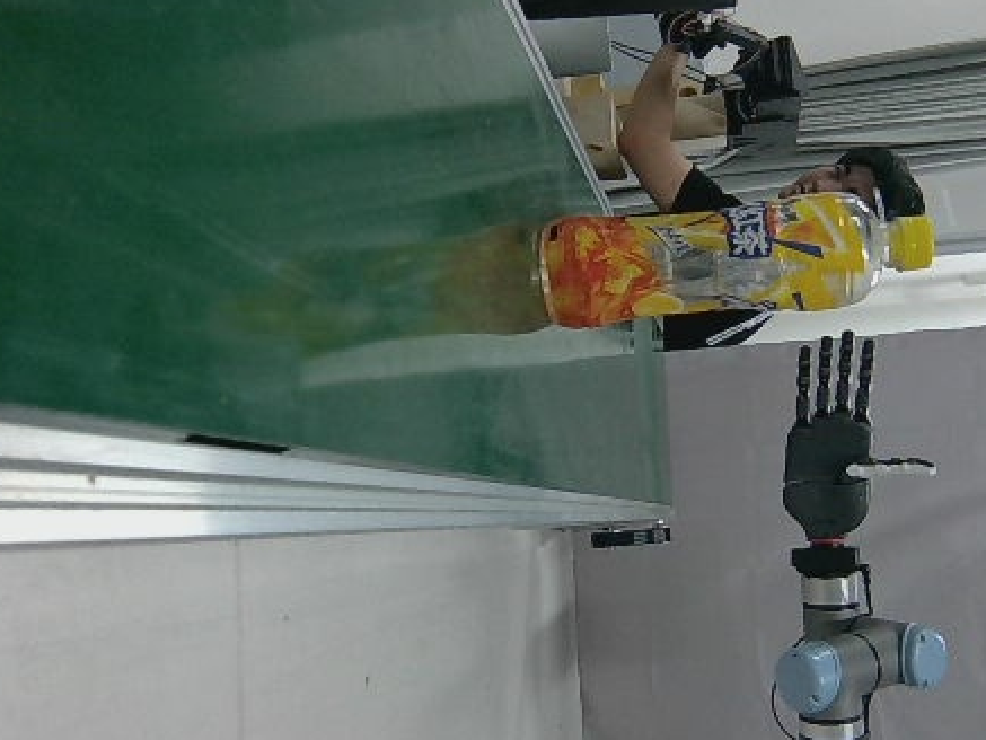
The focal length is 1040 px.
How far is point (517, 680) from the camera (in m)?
1.334
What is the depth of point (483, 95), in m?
0.473
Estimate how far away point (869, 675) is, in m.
1.247
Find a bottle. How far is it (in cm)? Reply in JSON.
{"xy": [808, 253], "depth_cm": 57.7}
